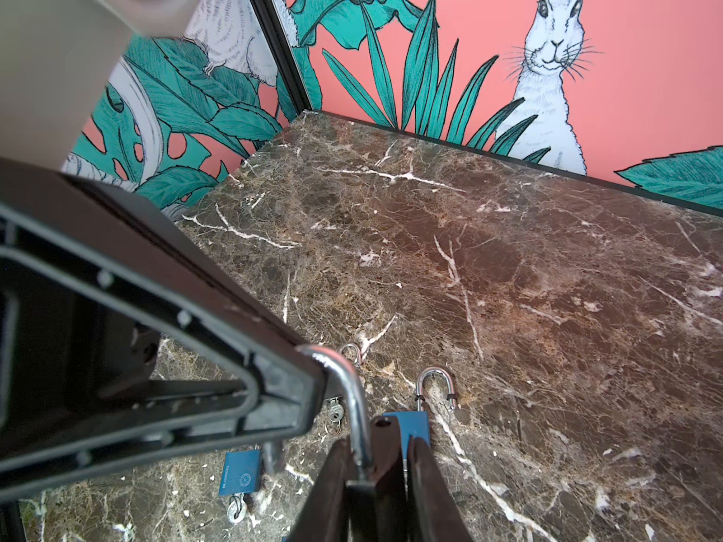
<question>Which has the lower depth value, the spot at pixel [299, 461] or the spot at pixel [596, 63]?</question>
<answer>the spot at pixel [299, 461]</answer>
<question>Note to self: check how much farther the spot at pixel [234, 461] is from the camera than the spot at pixel [586, 440].</question>
<answer>2.3 in</answer>
<question>Of the spot at pixel [217, 128] and the spot at pixel [685, 81], which lies nearer to the camera?</question>
<answer>the spot at pixel [685, 81]</answer>
